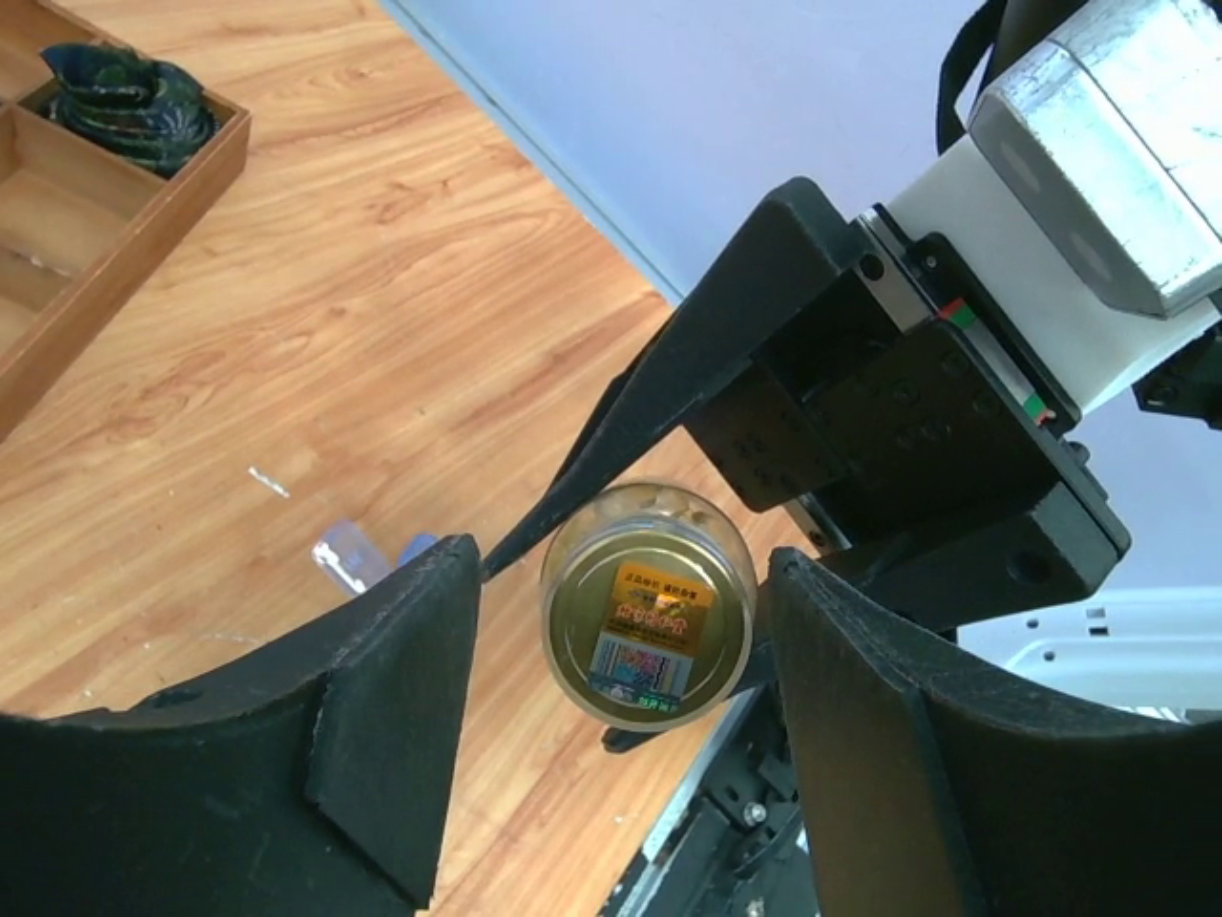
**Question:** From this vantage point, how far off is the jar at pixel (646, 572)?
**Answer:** Estimated at 0.138 metres.

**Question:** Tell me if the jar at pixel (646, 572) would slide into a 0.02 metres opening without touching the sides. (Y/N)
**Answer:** N

